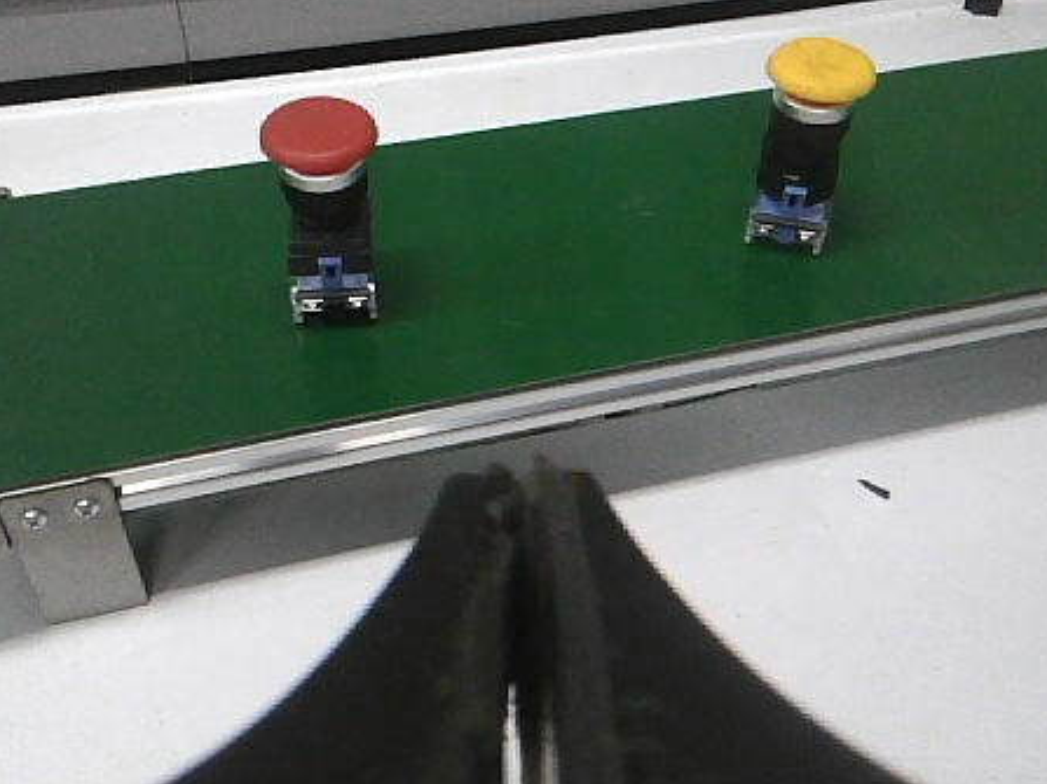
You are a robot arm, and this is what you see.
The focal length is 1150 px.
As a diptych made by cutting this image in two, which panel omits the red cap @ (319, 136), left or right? right
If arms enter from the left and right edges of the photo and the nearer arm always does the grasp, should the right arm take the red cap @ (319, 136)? no
